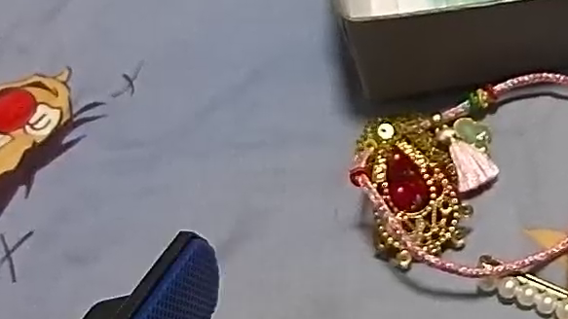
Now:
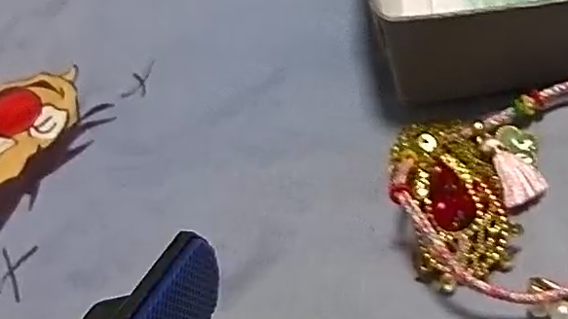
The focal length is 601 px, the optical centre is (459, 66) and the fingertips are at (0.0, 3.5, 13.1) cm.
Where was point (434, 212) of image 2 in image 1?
[391, 194]
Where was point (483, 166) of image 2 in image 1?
[440, 154]
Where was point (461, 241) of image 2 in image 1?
[416, 221]
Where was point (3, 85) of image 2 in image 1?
[0, 85]
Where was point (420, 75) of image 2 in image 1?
[383, 72]
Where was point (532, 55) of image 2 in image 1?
[488, 53]
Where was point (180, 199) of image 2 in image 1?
[168, 187]
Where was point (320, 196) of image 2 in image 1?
[291, 182]
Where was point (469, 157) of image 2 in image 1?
[426, 145]
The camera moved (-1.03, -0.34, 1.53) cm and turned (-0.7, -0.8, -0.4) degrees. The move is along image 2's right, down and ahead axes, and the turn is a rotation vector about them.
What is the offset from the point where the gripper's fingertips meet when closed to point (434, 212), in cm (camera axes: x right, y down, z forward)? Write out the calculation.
Match in image 1: (391, 194)
Lens distortion: small
With the camera's turn undone = (391, 194) rotated by (0.7, 0.8, 0.4) degrees = (399, 186)
Shift in x = 399 - 434 = -35 px
Pixels from centre = 399 - 459 = -60 px
Depth = (focal length * move right - pixels from centre * move ahead) / shift = (601 * (-1.03) - (-60) * 1.53) / (-35) = (-619.03 - (-91.8)) / (-35) = -527.23 / (-35) = 15.1 cm
Right of the camera = (x - centre x) * depth / focal length = (434 - 459) * 15.1 / 601 = -0.6 cm
Down from the camera = (y - centre y) * depth / focal length = (212 - 66) * 15.1 / 601 = 3.7 cm
Offset = (right, down, depth) - fingertips = (-0.6, 3.7, 15.1) - (0.0, 3.5, 13.1) = (-0.6, 0.2, 2.0) cm
Is that point where the fingertips would close? no
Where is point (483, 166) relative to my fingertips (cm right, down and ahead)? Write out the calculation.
Match in image 1: (440, 154)
Lens distortion: small
With the camera's turn undone = (440, 154) rotated by (0.7, 0.8, 0.4) degrees = (448, 146)
Shift in x = 448 - 483 = -35 px
Pixels from centre = 448 - 459 = -11 px
Depth = (focal length * move right - pixels from centre * move ahead) / shift = (601 * (-1.03) - (-11) * 1.53) / (-35) = (-619.03 - (-16.83)) / (-35) = -602.2 / (-35) = 17.2 cm
Right of the camera = (x - centre x) * depth / focal length = (483 - 459) * 17.2 / 601 = 0.7 cm
Down from the camera = (y - centre y) * depth / focal length = (166 - 66) * 17.2 / 601 = 2.9 cm
Offset = (right, down, depth) - fingertips = (0.7, 2.9, 17.2) - (0.0, 3.5, 13.1) = (0.7, -0.6, 4.1) cm
Is that point where the fingertips would close? no
